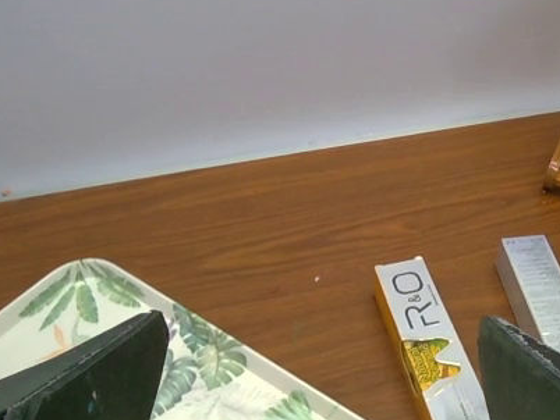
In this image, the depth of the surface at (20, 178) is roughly 72 cm.
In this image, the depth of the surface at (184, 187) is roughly 67 cm.
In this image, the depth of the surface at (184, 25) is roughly 61 cm.
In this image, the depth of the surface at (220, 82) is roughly 66 cm.
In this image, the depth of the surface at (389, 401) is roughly 44 cm.
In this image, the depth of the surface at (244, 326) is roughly 51 cm.
